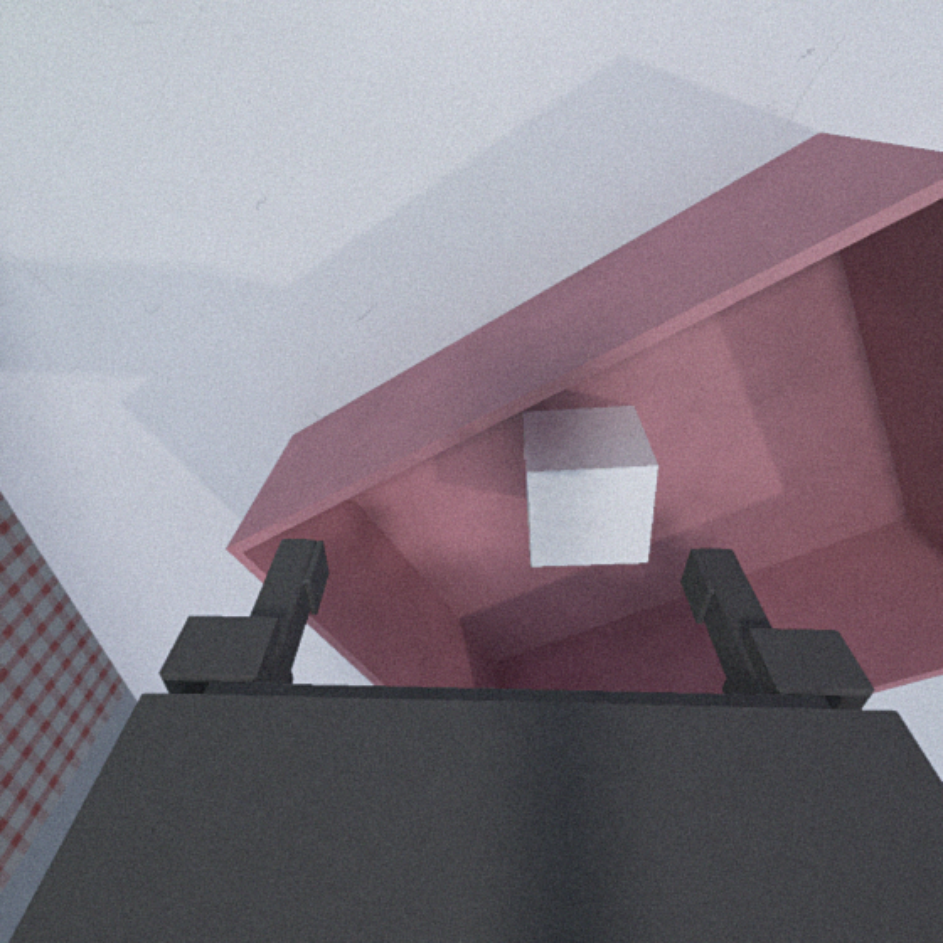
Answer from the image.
- TCP to the block along tool axis: 1.7 inches
- the bin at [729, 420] left/right from fingers: Right by 3.8 inches
- the block horizontal side vs hand: Right
- end effector approach distance the bin: 3.4 inches
